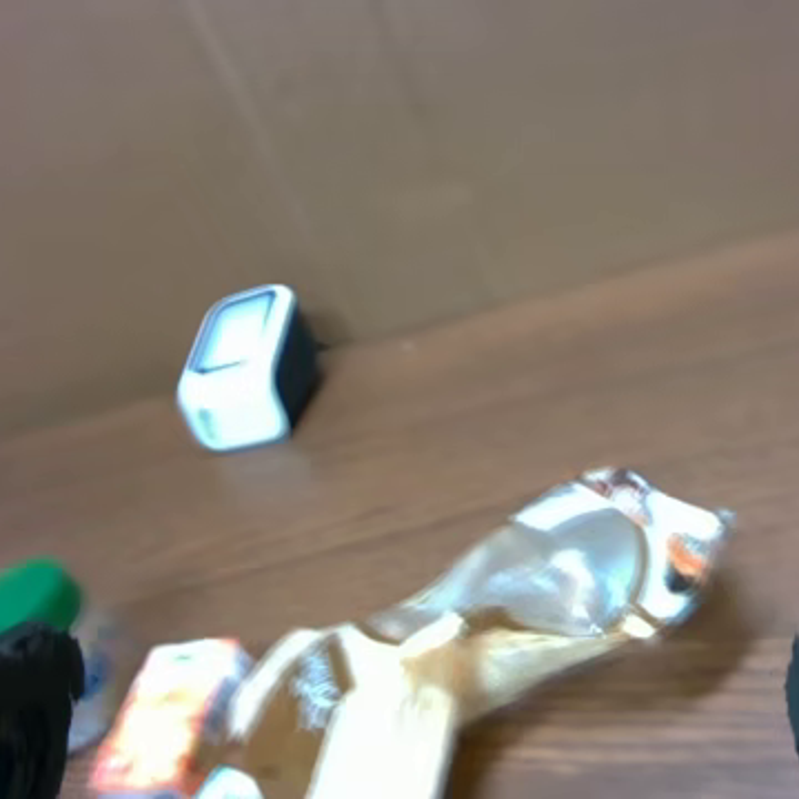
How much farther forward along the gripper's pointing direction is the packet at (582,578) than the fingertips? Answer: About 0.153m along the axis.
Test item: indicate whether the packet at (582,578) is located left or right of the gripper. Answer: My answer: right.
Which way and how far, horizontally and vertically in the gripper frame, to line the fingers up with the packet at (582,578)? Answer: Go 0.052m right and 0.109m down.
